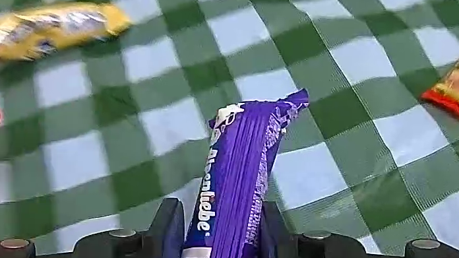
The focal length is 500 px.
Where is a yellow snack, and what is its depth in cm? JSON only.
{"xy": [33, 33], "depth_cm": 30.2}
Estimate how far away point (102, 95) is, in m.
0.29
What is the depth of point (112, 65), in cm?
30.2
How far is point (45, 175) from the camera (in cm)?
25.3
